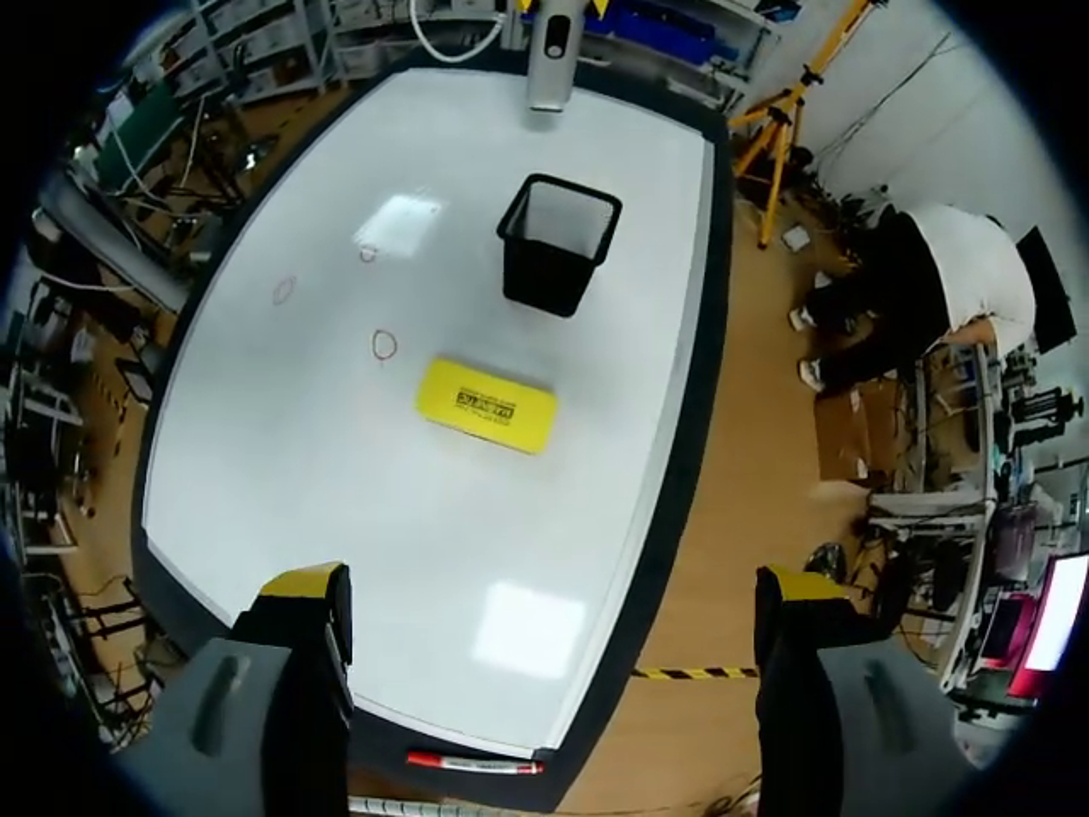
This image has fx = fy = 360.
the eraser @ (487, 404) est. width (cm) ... 5.0
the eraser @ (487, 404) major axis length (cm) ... 11.0
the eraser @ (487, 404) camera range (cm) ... 27.5
